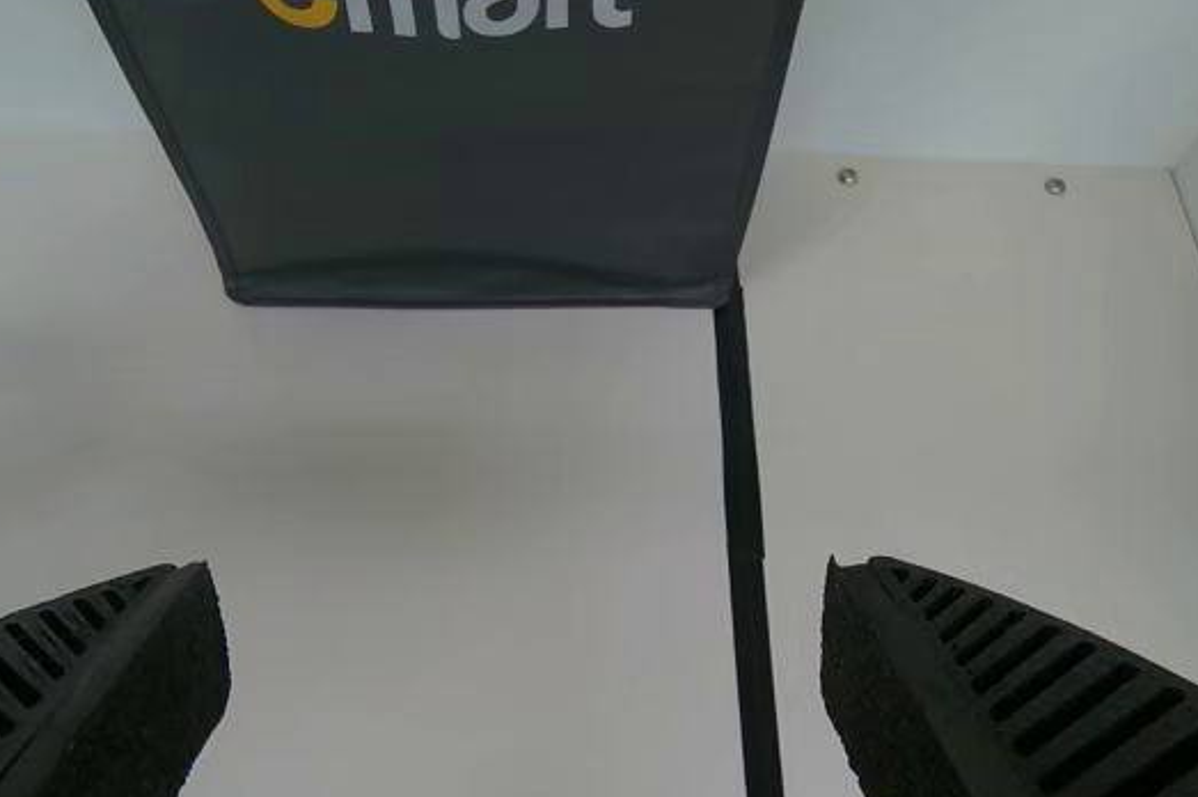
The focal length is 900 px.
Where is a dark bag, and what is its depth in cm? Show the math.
Pixel: (385, 140)
Endpoints: (163, 143), (766, 143)
Apparent span = 766 - 163 = 603 px
Actual span ≈ 28.9 cm
Depth = focal length · actual span / apparent span = 900 · 28.9 / 603 = 43.1 cm
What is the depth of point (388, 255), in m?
0.49
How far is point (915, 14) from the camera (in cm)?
50.9
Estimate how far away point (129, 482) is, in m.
0.47
